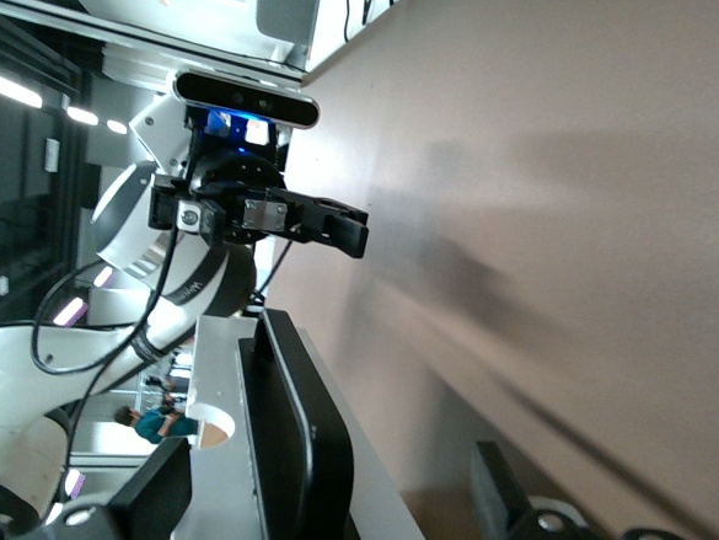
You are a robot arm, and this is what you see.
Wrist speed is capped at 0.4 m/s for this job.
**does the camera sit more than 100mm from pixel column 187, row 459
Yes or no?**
Yes.

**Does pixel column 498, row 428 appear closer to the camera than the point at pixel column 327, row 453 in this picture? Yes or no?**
No.

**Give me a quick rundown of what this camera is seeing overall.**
The view is rotated on its side, with a white and black robot arm on the left and a broad, plain tan surface filling the right. A black gripper and a silver-edged camera bar sit at the arm's end, and a black object on a grey-white piece is at the lower middle. A person in a teal top and some bright lights are visible in the background.

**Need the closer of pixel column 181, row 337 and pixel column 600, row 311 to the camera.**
Closer: pixel column 600, row 311

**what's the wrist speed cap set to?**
0.4 m/s

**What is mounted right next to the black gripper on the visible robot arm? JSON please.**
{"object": "camera bar with silver edge", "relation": "next to", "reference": "black gripper"}

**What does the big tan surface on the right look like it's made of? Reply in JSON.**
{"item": "tan surface", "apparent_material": "smooth wood or laminate", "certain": false}

